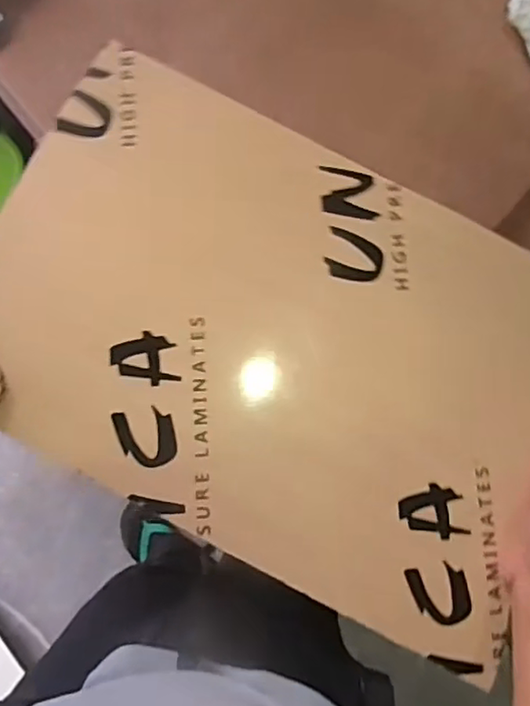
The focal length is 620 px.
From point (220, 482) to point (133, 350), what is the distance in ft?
0.471

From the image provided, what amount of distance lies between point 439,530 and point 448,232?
0.281 m

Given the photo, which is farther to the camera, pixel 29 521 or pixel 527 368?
pixel 29 521

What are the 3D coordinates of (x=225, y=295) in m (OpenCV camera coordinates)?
(-0.038, -0.054, 0.582)

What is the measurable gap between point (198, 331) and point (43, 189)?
196mm

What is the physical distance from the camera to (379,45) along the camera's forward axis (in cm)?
63.7

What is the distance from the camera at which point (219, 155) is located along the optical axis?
59.3cm

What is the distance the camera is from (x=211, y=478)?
1.829 ft

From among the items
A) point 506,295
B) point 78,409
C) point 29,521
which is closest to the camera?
point 78,409

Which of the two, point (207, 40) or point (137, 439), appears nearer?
point (137, 439)

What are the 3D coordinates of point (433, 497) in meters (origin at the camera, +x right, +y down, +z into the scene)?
(0.152, 0.131, 0.574)

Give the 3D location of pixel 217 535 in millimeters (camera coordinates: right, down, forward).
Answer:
(-43, 162, 551)

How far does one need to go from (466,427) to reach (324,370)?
0.463ft

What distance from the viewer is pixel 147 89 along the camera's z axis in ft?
1.941

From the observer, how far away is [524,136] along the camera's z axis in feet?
2.102

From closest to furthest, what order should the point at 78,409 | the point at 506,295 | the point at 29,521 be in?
the point at 78,409, the point at 506,295, the point at 29,521

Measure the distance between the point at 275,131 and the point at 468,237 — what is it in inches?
8.44

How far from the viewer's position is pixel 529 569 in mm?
530

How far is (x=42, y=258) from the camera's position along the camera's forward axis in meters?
0.555

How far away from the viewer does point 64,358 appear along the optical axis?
0.553 m

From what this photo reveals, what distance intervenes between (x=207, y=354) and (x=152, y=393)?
62mm

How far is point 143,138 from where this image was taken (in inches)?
23.07
